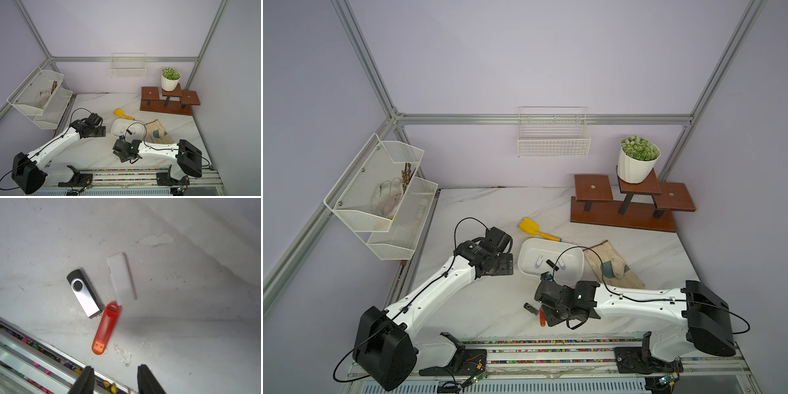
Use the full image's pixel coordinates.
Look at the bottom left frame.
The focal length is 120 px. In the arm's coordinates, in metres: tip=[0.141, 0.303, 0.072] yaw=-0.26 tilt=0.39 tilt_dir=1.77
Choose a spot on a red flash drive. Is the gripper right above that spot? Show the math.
Red flash drive: at (105, 328)
Where the gripper would land: (123, 342)
Offset right in the picture ≈ -0.020 m
Offset up in the picture ≈ 0.017 m
Picture right, in the arm's axes = (cos(yaw), sin(yaw)) = (cos(-0.26), sin(-0.26)) = (0.966, -0.257)
Picture up, in the arm's axes = (-sin(yaw), cos(yaw)) = (0.257, 0.966)
Move = offset right × picture right + offset up × picture up = -0.020 × (0.966, -0.257) + 0.017 × (0.257, 0.966) = (-0.015, 0.022) m
Target = tip + move = (0.141, 0.303) + (-0.015, 0.022) = (0.126, 0.325) m
Distance to move = √((-0.015)² + 0.022²) = 0.027 m
Lined up (within 0.02 m)? 0.027 ≥ 0.02, so no
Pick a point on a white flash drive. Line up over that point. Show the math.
White flash drive: at (121, 278)
Where the gripper would land: (123, 342)
Offset right in the picture ≈ -0.002 m
Offset up in the picture ≈ 0.072 m
Picture right, in the arm's axes = (cos(yaw), sin(yaw)) = (cos(-0.26), sin(-0.26)) = (0.966, -0.257)
Picture up, in the arm's axes = (-sin(yaw), cos(yaw)) = (0.257, 0.966)
Move = offset right × picture right + offset up × picture up = -0.002 × (0.966, -0.257) + 0.072 × (0.257, 0.966) = (0.017, 0.070) m
Target = tip + move = (0.141, 0.303) + (0.017, 0.070) = (0.158, 0.373) m
Distance to move = √(0.017² + 0.070²) = 0.072 m
Lined up before moving (within 0.02 m)? 0.072 ≥ 0.02, so no
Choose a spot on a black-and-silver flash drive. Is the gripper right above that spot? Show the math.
Black-and-silver flash drive: at (84, 293)
Where the gripper would land: (123, 342)
Offset right in the picture ≈ -0.045 m
Offset up in the picture ≈ 0.056 m
Picture right, in the arm's axes = (cos(yaw), sin(yaw)) = (cos(-0.26), sin(-0.26)) = (0.966, -0.257)
Picture up, in the arm's axes = (-sin(yaw), cos(yaw)) = (0.257, 0.966)
Move = offset right × picture right + offset up × picture up = -0.045 × (0.966, -0.257) + 0.056 × (0.257, 0.966) = (-0.029, 0.066) m
Target = tip + move = (0.141, 0.303) + (-0.029, 0.066) = (0.112, 0.369) m
Distance to move = √((-0.029)² + 0.066²) = 0.072 m
Lined up (within 0.02 m)? 0.072 ≥ 0.02, so no
